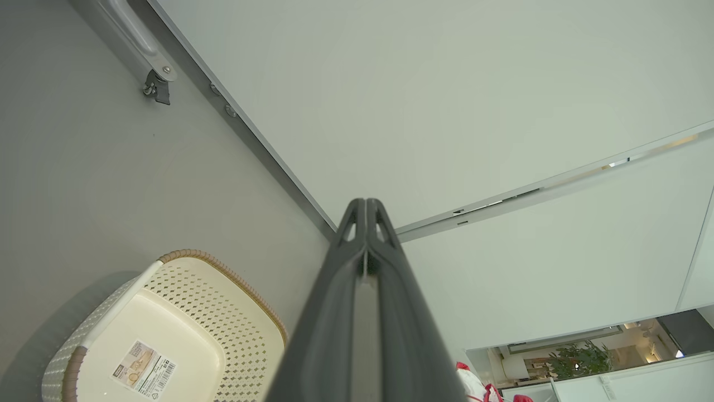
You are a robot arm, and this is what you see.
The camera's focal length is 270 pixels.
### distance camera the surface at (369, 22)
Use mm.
574 mm

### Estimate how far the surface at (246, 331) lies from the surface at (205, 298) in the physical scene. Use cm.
10.0 cm

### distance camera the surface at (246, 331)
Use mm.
496 mm

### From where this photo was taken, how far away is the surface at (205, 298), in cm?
45.9 cm

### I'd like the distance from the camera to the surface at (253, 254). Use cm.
68.3 cm

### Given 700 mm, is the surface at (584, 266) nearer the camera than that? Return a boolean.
false

